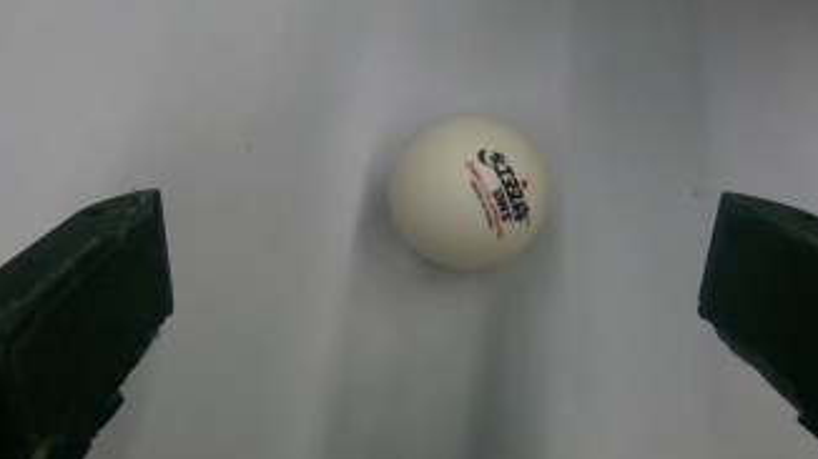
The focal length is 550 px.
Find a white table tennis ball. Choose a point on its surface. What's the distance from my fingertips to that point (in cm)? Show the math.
Where the fingertips would meet: at (436, 204), depth ≈ 11.2 cm
White table tennis ball: at (470, 191), depth ≈ 11.8 cm
Forward = object depth - fingertip depth = 11.8 - 11.2 = 0.6 cm
Right of the fingertips ≈ 0.8 cm
Down from the fingertips ≈ -0.2 cm
Total distance = √(forward² + right² + down²) = √(0.6² + 0.8² + (-0.2)²) = 1.0 cm
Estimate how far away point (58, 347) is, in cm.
6.0
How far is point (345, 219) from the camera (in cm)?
15.9
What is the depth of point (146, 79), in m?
0.18
